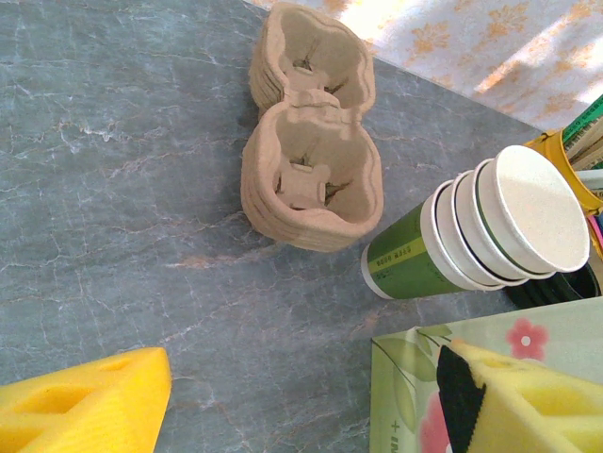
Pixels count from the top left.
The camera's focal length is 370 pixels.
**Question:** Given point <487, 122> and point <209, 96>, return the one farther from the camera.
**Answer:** point <487, 122>

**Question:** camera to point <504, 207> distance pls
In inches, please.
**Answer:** around 8.5 inches

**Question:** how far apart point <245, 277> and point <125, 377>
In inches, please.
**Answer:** around 9.0 inches

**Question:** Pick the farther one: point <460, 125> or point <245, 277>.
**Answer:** point <460, 125>

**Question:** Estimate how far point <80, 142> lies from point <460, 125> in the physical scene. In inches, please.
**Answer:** around 18.5 inches

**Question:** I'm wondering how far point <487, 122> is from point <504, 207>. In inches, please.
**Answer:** around 16.1 inches

